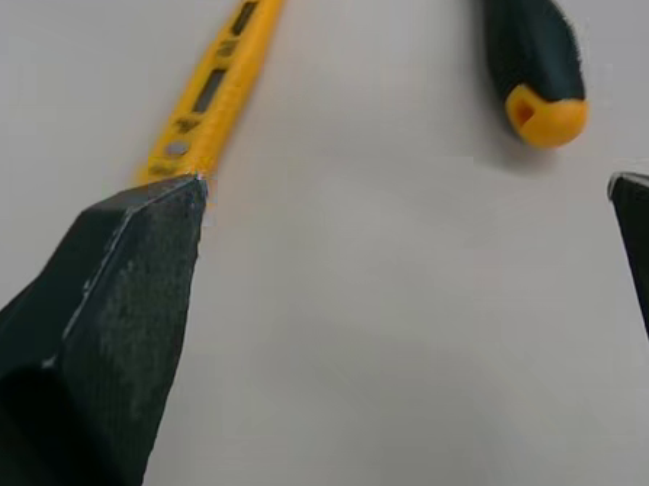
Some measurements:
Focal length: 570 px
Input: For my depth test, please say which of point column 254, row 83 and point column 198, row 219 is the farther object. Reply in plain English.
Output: It's point column 254, row 83.
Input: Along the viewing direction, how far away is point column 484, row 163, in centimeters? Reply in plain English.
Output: Around 16.7 centimeters.
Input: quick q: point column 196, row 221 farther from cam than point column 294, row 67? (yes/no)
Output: no
